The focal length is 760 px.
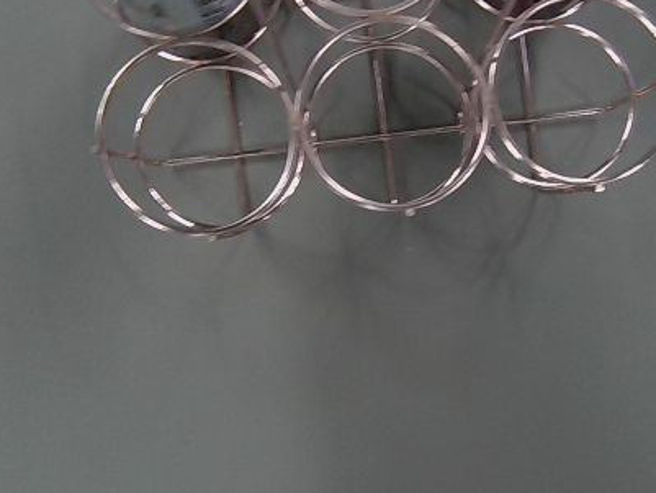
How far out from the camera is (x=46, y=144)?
45.8 cm

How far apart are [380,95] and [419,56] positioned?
0.033 m

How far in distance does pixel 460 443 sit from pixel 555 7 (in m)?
0.256

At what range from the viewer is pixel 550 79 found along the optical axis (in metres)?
0.445

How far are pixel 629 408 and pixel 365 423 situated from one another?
0.526 ft

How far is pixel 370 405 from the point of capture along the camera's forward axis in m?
0.456

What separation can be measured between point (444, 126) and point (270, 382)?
0.183 m

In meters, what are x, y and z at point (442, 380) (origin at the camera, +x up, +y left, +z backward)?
(-0.081, -0.069, -0.454)

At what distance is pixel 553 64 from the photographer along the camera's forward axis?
1.460ft

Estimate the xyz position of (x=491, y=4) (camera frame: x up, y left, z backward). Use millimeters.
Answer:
(125, -84, -385)

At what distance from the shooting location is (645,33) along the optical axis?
44.2 cm

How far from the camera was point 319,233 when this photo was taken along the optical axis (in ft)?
1.489

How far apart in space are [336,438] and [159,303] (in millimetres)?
131

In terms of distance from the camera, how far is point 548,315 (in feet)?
1.479

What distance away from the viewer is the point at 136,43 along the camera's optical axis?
0.453m

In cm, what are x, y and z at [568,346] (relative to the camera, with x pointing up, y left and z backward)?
(-6.1, -14.5, -45.1)

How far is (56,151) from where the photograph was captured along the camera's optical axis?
45.8cm

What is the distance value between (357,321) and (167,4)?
226mm
